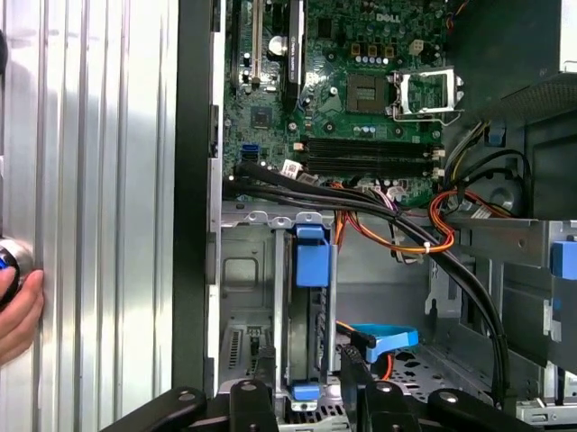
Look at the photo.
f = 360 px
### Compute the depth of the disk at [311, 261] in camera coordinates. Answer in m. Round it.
0.23 m.

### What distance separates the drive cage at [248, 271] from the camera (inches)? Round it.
15 in.

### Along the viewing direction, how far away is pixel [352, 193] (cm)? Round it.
31 cm.

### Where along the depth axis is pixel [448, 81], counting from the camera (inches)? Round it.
14 in.

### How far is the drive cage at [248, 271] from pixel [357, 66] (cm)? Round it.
25 cm.

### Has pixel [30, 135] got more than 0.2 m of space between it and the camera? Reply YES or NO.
YES.

